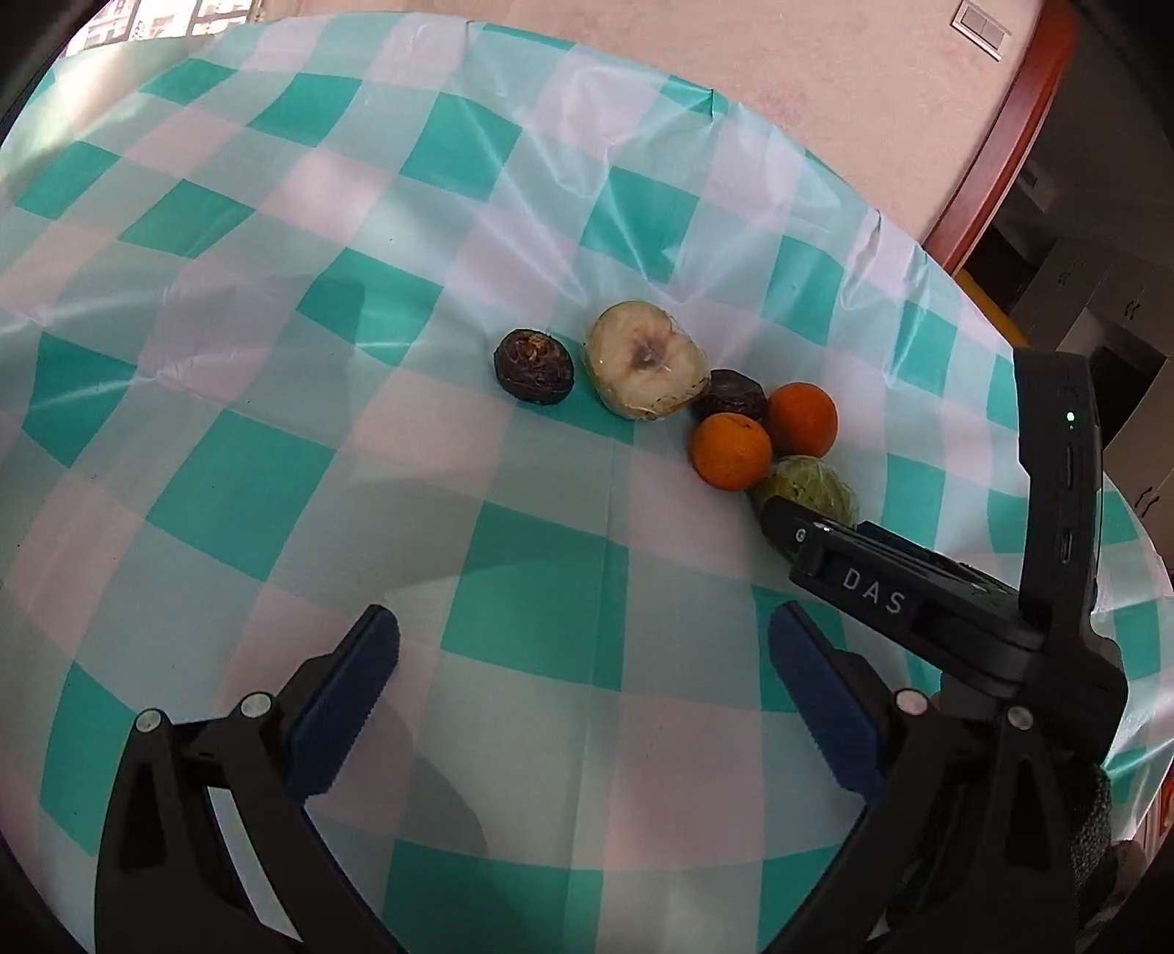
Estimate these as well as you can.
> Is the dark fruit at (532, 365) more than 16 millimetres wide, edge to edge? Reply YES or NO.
YES
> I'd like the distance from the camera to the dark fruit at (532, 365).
~193 millimetres
